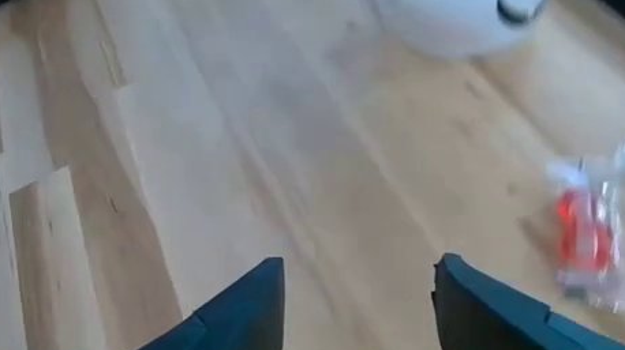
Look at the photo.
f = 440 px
- How far is the spot at <474, 135> from me, looking through this camera? In inches, please.
- 10.2 inches
- Along the camera's depth axis, how much farther is the spot at <38, 85> than the spot at <341, 128>? In inches, please.
- 3.0 inches
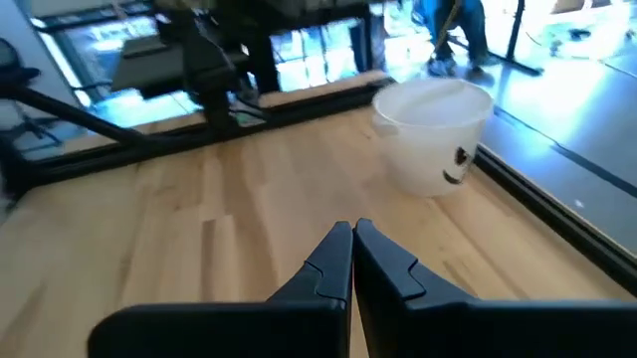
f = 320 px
- How far is the spot at <217, 265> from me, looking through this camera? In inches, please.
- 15.4 inches
- Along the camera's depth axis, how much farther is the spot at <32, 176> than the spot at <286, 29>? In inches, please.
- 12.2 inches
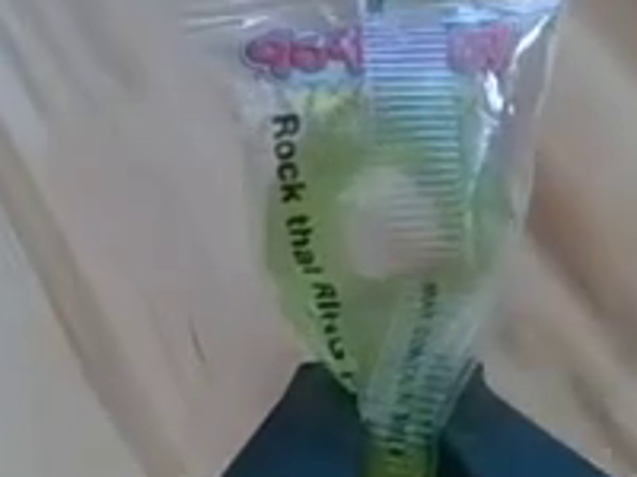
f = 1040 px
- How far is the spot at <103, 249> from me, looking through this camera? In inches, please.
- 9.7 inches
- Along the camera's depth axis, how much farther is the spot at <584, 55> than the spot at <320, 170>? In inches, please.
- 5.4 inches
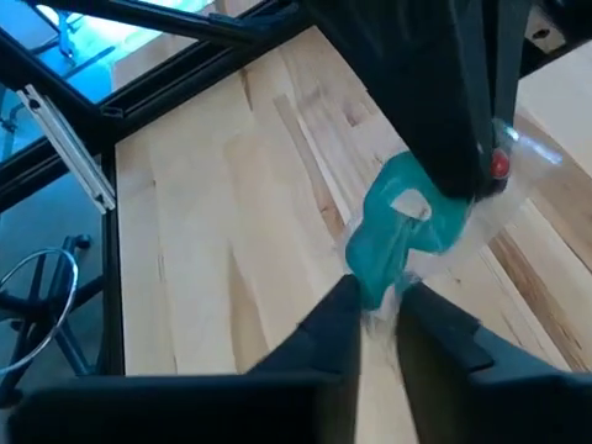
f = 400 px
- How far is the spot at <545, 337> from me, looking through this camera? In inches, please.
- 9.1 inches
- Along the camera's depth axis, how much farther is the spot at <358, 427> than the spot at <513, 83>? In inches, please.
- 6.6 inches
